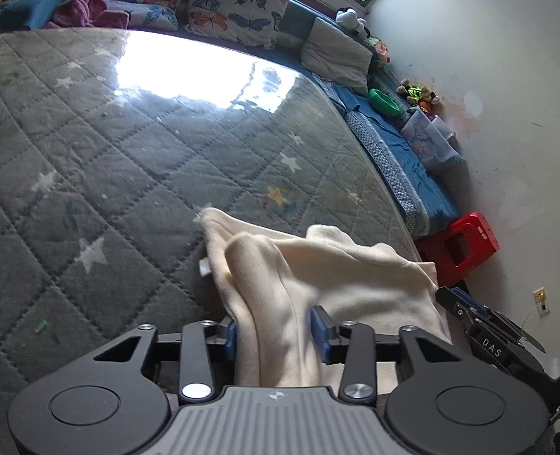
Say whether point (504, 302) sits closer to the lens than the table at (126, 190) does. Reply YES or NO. NO
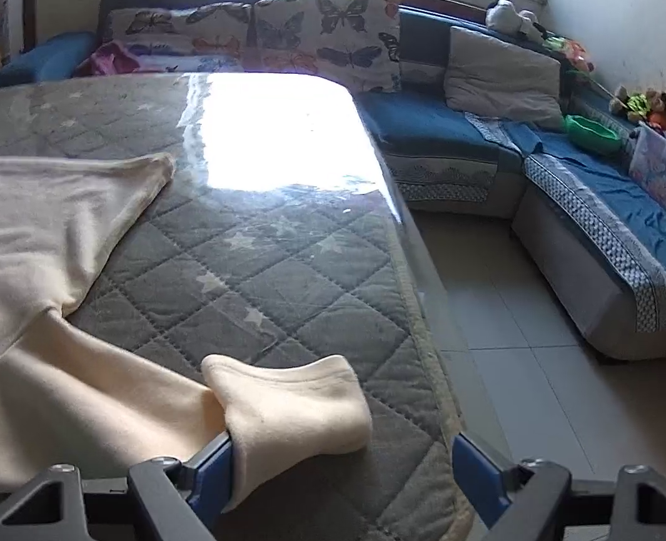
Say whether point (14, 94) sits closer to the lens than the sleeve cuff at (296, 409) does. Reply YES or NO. NO
